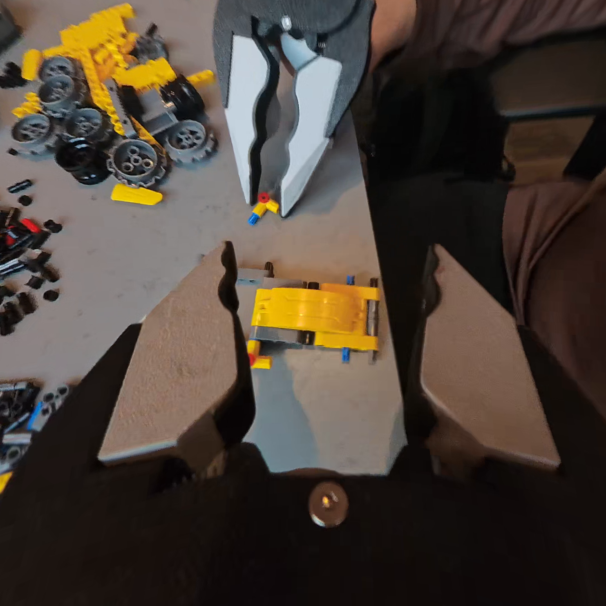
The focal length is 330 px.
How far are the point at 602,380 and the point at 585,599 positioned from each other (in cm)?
26.2

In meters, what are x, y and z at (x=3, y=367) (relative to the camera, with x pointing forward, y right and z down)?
(0.234, -0.189, 0.039)

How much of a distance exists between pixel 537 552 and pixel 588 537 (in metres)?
0.011

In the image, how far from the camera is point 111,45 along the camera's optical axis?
10.96 inches

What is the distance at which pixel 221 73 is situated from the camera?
199 mm

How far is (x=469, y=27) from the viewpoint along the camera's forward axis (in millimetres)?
240

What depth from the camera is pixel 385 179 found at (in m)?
0.798

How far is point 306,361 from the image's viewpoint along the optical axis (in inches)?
8.37

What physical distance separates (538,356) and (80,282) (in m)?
0.271

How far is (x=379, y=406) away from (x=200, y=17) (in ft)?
1.283

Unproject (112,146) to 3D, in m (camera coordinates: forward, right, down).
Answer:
(0.277, -0.155, -0.131)

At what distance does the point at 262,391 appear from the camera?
0.691ft

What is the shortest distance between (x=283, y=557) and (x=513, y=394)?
5.4cm

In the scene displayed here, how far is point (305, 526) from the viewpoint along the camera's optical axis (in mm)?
51

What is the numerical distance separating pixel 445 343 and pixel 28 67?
1.392 ft

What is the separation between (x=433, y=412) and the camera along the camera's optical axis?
0.224 ft

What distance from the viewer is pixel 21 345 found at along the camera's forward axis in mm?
236

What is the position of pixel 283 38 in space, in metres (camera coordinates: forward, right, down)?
(0.193, -0.012, -0.166)
